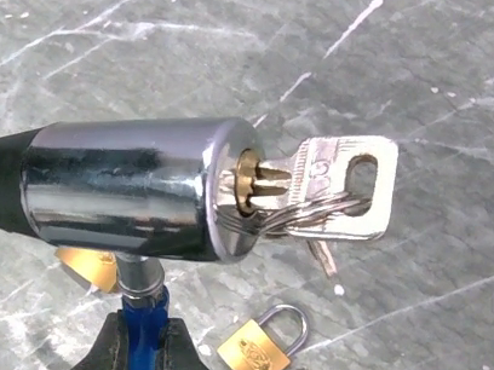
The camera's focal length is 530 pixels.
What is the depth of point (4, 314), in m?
0.376
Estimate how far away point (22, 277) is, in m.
0.377
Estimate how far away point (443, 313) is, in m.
0.325
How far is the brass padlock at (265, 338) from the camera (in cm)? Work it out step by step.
True size ≈ 3.6 cm
Opposite edges: (250, 321), (288, 364)
Size in pixels = √((288 - 250)² + (364 - 321)²) = 57 px
Distance from the camera = focal length · true size / size in pixels = 530 · 3.6 / 57 = 33.5 cm
